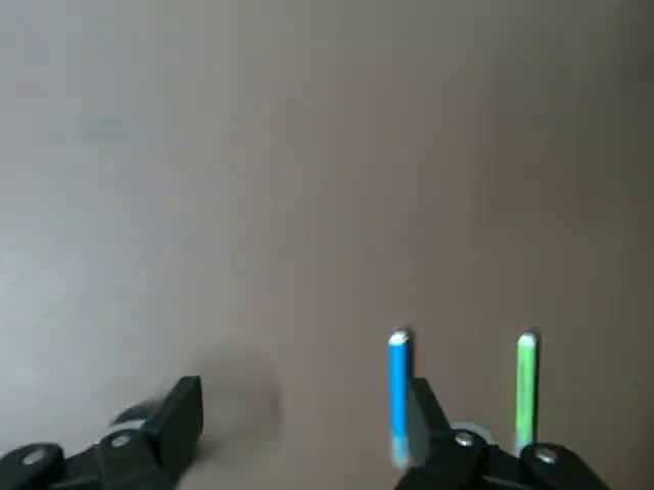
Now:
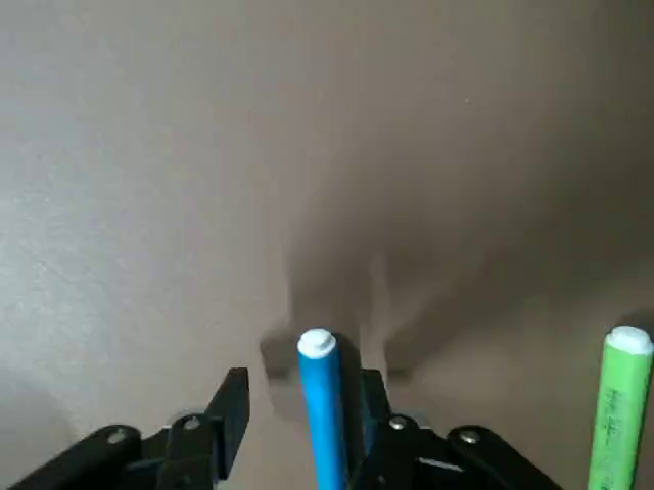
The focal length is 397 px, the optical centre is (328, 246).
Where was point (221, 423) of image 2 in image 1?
on the gripper
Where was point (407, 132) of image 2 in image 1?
[436, 257]
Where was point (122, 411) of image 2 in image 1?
[301, 376]
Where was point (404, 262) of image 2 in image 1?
[433, 308]
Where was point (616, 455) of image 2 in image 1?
[525, 398]
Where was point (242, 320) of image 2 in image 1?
[364, 332]
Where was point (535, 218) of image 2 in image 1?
[485, 291]
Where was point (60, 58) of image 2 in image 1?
[309, 226]
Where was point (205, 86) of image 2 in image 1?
[362, 238]
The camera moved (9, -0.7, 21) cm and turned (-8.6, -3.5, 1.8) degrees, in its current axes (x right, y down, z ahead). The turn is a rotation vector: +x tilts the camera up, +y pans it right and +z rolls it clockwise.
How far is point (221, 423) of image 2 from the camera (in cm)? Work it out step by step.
In image 1: it moves with the camera, so can't triangulate
Depth by eye: about 11.2 cm
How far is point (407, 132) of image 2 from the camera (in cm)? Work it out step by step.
In image 1: (436, 257)
Lens distortion: small
With the camera's turn undone = (436, 257) rotated by (8.6, 3.5, -1.8) degrees = (463, 193)
Shift in y = 193 - 132 = 61 px
Pixels from centre = 193 - 246 = -53 px
Depth = (focal length * move down - pixels from centre * move ahead) / shift = (397 * (-0.7) - (-53) * 21) / 61 = (-277.9 - (-1113)) / 61 = 835.1 / 61 = 13.7 cm
